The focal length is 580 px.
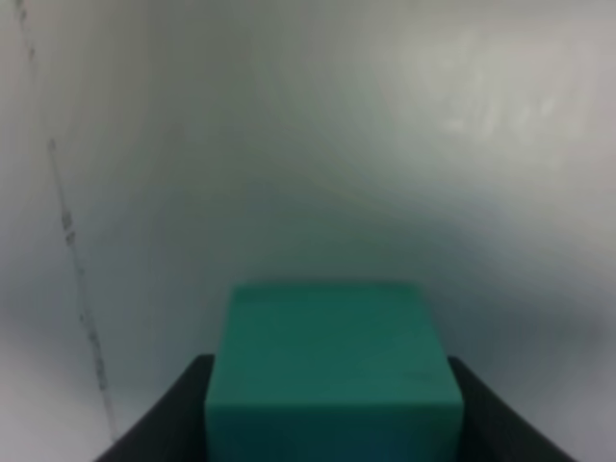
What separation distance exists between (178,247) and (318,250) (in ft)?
0.114

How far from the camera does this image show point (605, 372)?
6.10 inches

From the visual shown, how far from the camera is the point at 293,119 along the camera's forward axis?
13.1 centimetres

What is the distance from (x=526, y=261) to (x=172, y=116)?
0.090 meters

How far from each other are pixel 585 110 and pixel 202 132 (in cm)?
8.3

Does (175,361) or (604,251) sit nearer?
(604,251)

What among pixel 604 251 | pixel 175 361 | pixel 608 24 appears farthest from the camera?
pixel 175 361

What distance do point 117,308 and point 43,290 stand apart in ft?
0.065

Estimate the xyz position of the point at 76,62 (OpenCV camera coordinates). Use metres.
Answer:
(-0.050, -0.036, 0.129)

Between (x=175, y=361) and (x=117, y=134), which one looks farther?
(x=175, y=361)

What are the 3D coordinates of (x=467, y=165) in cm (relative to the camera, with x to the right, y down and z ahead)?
(3.6, -1.4, 13.2)

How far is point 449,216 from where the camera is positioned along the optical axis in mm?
137

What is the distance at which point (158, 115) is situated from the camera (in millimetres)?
133

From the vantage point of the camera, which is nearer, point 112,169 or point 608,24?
point 608,24

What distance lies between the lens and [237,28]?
0.406 feet

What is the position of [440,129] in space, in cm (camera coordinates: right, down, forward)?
(2.9, -2.2, 12.9)

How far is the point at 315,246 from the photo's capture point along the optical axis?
0.143 m

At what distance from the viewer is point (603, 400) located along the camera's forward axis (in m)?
0.159

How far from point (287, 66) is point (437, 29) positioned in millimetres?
32

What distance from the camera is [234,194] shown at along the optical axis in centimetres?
13.9

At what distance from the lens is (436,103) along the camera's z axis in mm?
127

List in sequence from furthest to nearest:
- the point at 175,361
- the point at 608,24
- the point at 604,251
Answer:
the point at 175,361 > the point at 604,251 > the point at 608,24

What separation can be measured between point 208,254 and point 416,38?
0.231ft
